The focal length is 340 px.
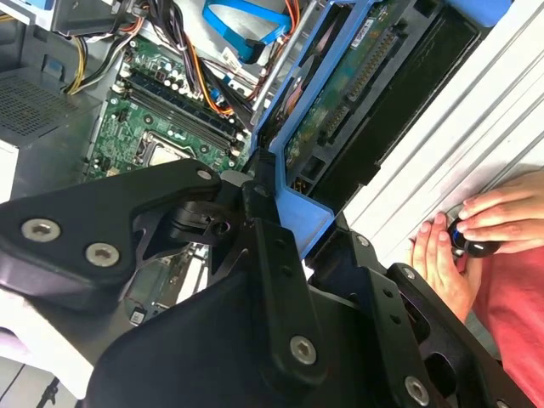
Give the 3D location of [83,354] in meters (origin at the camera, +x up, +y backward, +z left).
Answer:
(-0.028, -0.062, 0.035)

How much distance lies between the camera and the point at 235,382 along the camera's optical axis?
0.06 m

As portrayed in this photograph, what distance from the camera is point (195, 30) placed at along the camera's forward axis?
1.220ft

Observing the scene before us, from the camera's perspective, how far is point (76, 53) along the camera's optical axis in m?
0.38

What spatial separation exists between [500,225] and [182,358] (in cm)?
46.9

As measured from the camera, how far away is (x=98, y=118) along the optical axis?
0.42m

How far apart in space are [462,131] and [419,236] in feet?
0.52

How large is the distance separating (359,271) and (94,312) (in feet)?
0.24

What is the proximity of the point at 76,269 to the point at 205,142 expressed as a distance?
0.37 m

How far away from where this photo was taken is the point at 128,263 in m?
0.07

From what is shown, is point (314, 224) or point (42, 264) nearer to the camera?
point (42, 264)

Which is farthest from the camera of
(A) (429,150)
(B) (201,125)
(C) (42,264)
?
(A) (429,150)

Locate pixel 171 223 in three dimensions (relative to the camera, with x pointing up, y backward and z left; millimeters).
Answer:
(-7, -105, 31)

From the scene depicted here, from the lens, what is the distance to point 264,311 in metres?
0.07

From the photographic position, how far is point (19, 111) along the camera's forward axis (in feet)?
1.04

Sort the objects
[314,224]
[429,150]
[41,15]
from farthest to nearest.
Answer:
[429,150] > [41,15] > [314,224]

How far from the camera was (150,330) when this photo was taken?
6.4cm

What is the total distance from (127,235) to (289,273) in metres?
0.04

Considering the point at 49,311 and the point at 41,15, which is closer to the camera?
the point at 49,311

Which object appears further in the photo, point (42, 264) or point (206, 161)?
point (206, 161)

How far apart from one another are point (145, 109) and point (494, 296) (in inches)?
25.14

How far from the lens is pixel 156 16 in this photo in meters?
0.29

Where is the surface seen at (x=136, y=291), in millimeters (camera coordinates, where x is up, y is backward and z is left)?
(-107, -400, 161)
